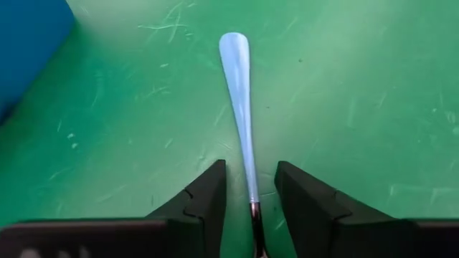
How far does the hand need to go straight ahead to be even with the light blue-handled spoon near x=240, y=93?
1.2 centimetres
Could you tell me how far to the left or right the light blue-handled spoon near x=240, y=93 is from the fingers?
0.6 centimetres left
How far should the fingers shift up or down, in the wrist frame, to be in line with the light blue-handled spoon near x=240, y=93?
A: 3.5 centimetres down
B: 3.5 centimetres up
B
